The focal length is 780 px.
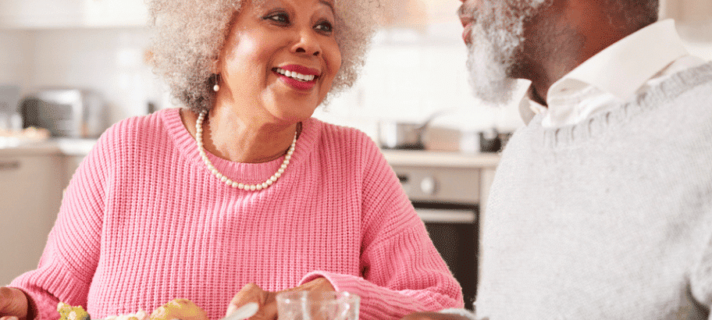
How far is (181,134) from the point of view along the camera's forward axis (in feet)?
4.37

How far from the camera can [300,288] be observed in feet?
3.17

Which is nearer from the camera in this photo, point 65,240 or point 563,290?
point 563,290

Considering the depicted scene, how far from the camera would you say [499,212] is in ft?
2.85

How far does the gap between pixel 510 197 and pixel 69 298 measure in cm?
75

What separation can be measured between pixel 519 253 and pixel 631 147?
159 mm

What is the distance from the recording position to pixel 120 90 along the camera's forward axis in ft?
13.0

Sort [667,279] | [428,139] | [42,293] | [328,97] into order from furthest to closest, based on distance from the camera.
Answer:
1. [428,139]
2. [328,97]
3. [42,293]
4. [667,279]

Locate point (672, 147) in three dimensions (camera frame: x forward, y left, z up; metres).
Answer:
(0.65, -0.26, 0.01)

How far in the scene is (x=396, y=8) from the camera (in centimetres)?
343

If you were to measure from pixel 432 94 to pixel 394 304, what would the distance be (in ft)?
8.32

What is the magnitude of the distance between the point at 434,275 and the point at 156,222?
17.6 inches

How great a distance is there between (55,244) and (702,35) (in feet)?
8.73

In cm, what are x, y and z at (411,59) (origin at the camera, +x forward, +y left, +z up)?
(352, -25, 45)

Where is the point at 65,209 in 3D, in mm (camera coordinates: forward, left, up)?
(1281, 481, -82)

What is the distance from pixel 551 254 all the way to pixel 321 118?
2.75 m

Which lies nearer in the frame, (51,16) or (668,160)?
(668,160)

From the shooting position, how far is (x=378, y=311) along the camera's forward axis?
101 centimetres

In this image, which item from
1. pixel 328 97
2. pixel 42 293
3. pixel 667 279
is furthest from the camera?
pixel 328 97

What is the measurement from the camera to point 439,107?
350 cm

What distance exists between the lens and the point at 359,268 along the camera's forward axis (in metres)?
1.29

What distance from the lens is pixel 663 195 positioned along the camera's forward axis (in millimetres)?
642
